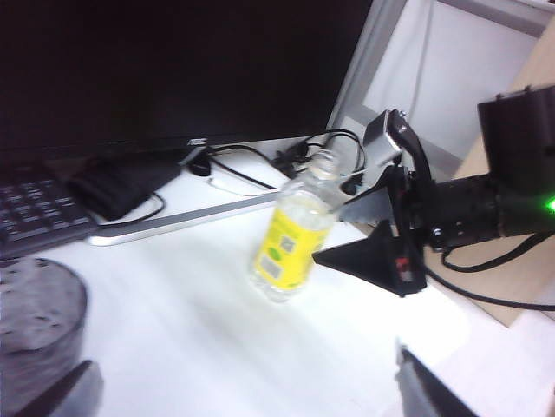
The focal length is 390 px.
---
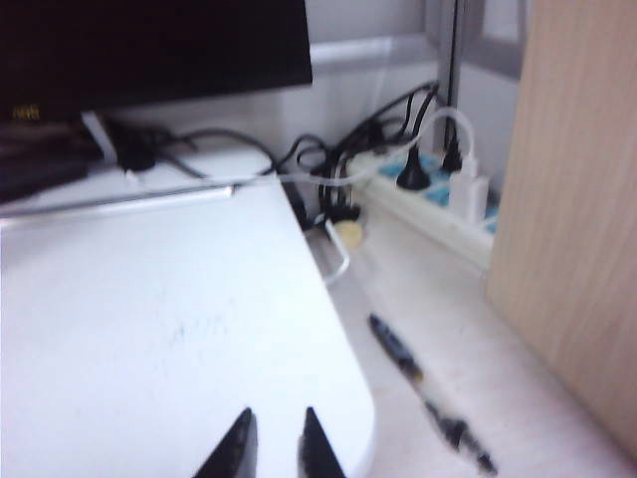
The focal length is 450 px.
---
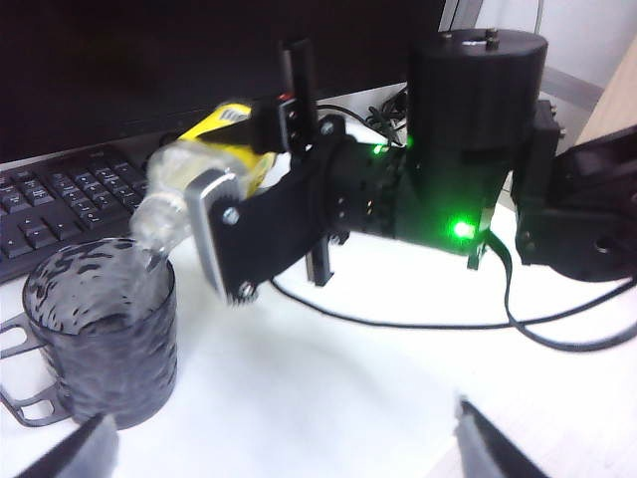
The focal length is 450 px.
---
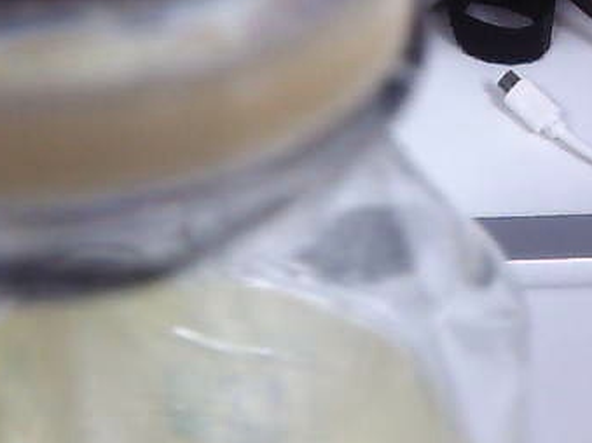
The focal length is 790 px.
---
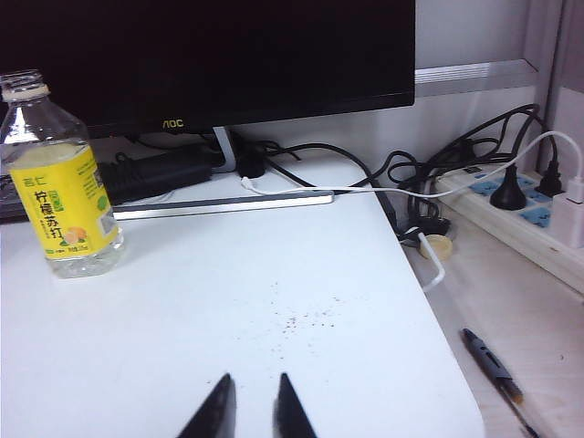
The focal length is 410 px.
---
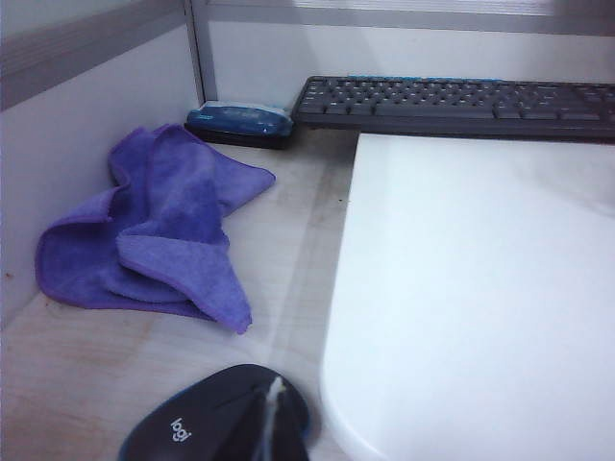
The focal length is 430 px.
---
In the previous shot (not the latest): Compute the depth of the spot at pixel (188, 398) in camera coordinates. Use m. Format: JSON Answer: {"result_m": 0.238}
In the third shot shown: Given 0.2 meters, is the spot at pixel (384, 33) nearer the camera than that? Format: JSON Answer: {"result": false}
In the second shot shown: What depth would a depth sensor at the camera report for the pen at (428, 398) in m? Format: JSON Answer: {"result_m": 0.292}
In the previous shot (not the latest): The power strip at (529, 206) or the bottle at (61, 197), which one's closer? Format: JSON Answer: {"result": "bottle"}
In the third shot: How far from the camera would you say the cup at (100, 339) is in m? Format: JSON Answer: {"result_m": 0.230}
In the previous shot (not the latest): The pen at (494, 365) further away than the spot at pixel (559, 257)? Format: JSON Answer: {"result": false}
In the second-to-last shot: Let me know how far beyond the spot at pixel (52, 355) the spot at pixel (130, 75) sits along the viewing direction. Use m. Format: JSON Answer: {"result_m": 0.167}
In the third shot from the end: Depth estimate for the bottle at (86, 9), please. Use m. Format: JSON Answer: {"result_m": 0.268}
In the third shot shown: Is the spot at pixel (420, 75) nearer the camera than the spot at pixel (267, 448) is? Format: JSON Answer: {"result": true}
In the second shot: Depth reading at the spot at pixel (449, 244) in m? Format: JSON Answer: {"result_m": 0.428}
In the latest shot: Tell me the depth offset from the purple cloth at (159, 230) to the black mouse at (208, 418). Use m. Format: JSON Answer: {"result_m": -0.121}
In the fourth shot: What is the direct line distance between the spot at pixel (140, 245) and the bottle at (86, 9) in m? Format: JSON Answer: {"result_m": 0.090}
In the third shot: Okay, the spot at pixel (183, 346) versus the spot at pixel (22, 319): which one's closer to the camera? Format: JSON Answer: {"result": "spot at pixel (22, 319)"}
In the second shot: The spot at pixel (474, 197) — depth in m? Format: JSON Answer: {"result_m": 0.400}
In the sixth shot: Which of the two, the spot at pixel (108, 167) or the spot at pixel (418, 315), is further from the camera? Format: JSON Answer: {"result": "spot at pixel (108, 167)"}
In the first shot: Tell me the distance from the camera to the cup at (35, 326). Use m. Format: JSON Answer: {"result_m": 0.291}
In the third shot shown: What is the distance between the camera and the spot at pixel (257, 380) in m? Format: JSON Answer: {"result_m": 0.328}
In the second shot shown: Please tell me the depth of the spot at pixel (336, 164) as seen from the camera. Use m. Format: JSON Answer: {"result_m": 0.561}
